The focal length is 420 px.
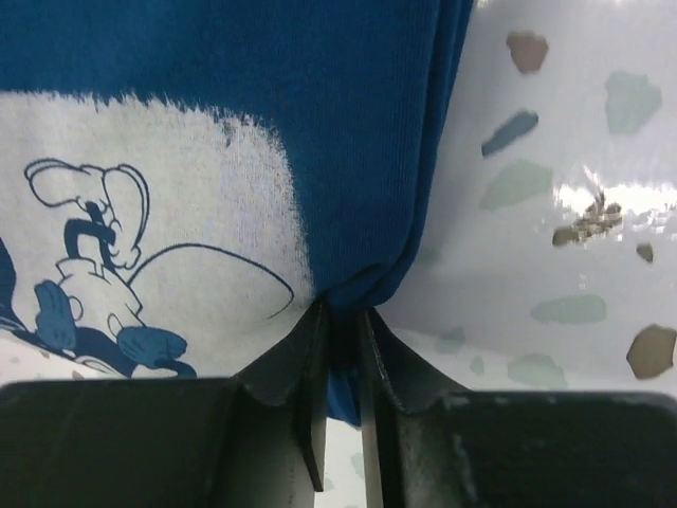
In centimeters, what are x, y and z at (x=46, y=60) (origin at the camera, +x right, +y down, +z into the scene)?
(-8.9, -5.9, 12.1)

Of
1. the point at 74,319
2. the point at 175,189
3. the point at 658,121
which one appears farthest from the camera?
the point at 74,319

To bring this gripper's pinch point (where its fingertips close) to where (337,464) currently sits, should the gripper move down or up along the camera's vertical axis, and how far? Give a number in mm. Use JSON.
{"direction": "down", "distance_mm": 78}

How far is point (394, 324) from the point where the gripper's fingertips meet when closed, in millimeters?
19

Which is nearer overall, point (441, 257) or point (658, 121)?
point (658, 121)

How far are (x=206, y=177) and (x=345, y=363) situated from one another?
0.250ft

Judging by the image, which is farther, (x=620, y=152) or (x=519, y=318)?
(x=519, y=318)

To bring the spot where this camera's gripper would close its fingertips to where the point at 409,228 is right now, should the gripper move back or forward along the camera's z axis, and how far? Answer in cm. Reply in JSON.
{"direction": "back", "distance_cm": 2.5}

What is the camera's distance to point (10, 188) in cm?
13.8

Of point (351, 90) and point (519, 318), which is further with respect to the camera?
point (519, 318)

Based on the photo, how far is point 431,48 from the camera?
0.10 meters

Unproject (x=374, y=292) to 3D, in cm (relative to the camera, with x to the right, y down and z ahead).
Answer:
(0.9, 1.0, 13.4)

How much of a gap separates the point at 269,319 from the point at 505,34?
0.363 feet

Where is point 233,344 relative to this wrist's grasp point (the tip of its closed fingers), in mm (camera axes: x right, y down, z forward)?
(-40, 13, 3)

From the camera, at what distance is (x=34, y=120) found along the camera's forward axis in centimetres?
12.8

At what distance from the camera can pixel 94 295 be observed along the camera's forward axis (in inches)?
5.87

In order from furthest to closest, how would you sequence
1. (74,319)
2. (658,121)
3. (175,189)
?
(74,319) → (175,189) → (658,121)

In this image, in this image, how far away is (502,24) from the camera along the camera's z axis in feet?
0.33

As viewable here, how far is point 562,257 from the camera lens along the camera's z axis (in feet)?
0.40

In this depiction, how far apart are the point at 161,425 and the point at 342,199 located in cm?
9.7

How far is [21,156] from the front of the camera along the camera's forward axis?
0.437 ft

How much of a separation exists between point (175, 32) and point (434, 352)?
129mm

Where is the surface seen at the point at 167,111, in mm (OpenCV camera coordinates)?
(-53, -44, 122)

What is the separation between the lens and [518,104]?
10.7 cm

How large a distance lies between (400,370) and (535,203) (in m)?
0.07

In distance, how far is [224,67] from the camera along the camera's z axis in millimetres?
114

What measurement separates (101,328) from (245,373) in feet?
0.33
